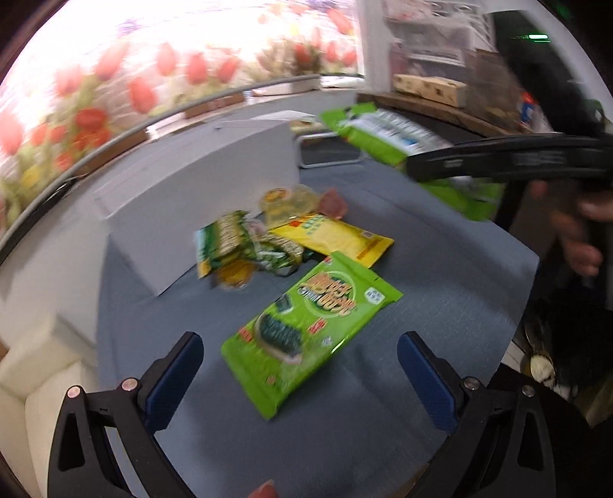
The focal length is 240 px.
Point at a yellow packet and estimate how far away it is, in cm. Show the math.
Location: (324, 236)
Edge pixels: (290, 222), (381, 255)
Size in the image = √((381 − 290)² + (255 − 222)²) = 97 px
True size ≈ 11.3 cm
Distance from the camera = focal length × true size / size in the image = 240 × 11.3 / 97 = 28.0 cm
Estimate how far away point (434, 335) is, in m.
0.18
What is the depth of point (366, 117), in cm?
16.5
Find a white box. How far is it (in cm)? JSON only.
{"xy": [205, 172], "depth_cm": 24.1}
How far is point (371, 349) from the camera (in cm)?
18.7
